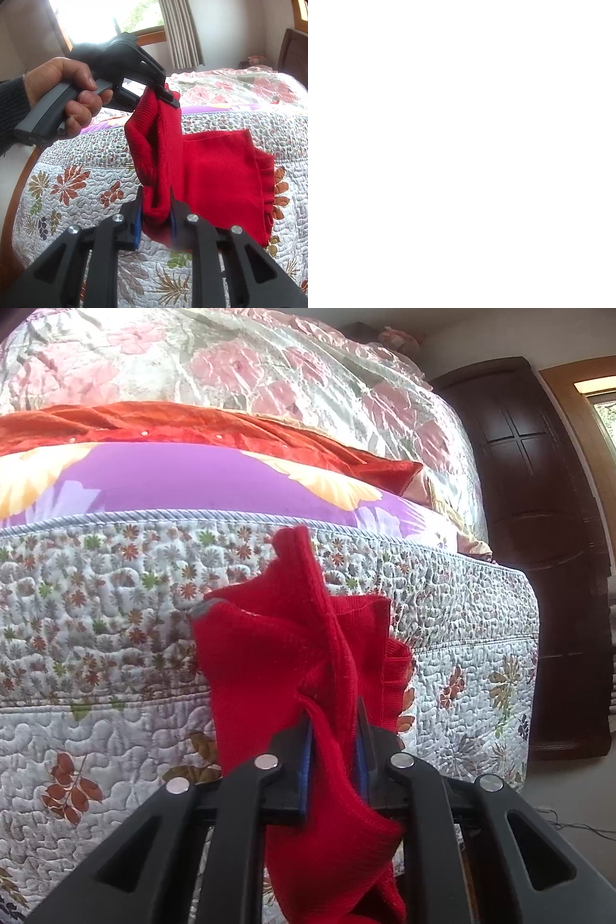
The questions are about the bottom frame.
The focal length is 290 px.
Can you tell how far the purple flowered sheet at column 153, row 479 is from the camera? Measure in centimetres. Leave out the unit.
21.2
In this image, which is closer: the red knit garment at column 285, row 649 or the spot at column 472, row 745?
red knit garment at column 285, row 649
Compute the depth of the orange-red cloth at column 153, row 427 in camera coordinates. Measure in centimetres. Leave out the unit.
42.0
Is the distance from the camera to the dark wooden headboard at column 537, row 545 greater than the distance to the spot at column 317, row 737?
Yes
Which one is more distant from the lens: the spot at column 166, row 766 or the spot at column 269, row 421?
spot at column 269, row 421
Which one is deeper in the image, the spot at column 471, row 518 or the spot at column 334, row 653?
spot at column 471, row 518
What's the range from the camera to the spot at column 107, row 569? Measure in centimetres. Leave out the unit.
19.2
